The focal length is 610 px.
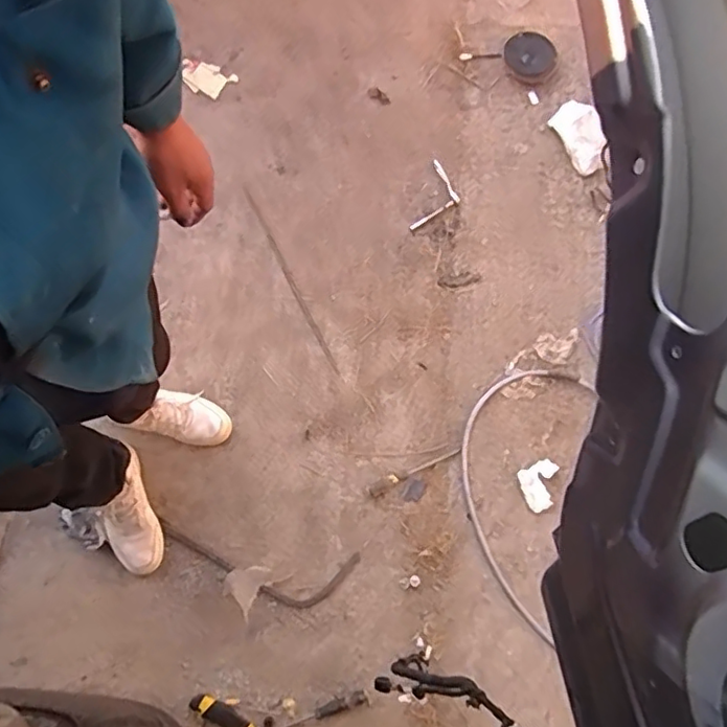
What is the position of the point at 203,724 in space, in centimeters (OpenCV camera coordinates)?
(-33.1, 74.5, 125.0)

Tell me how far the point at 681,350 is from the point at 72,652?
133.6 centimetres

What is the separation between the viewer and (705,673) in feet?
1.161

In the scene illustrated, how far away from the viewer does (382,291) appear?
1.589 m

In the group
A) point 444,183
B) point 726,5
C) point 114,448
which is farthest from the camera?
point 444,183

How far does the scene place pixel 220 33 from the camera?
68.31 inches

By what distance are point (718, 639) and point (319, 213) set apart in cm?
142.8

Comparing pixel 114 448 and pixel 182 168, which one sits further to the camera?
pixel 114 448

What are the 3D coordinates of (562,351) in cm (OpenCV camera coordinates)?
(49.7, -2.9, 155.9)

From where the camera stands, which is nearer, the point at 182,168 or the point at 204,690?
the point at 182,168

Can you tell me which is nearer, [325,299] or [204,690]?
[204,690]

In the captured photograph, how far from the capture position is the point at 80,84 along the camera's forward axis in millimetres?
260

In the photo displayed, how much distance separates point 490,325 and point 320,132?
0.706 metres

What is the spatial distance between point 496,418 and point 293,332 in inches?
21.34

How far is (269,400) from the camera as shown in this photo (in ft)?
4.865

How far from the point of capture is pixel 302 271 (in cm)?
157.3

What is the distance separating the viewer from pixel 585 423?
4.897ft

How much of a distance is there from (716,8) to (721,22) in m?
0.010

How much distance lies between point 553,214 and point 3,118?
5.262 ft

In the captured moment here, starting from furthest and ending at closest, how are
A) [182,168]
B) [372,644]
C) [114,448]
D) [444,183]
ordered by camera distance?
[444,183]
[372,644]
[114,448]
[182,168]

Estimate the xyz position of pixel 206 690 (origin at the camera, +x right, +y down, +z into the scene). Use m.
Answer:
(-0.329, 0.686, 1.269)

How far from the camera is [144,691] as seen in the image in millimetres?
1236

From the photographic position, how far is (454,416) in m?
1.497
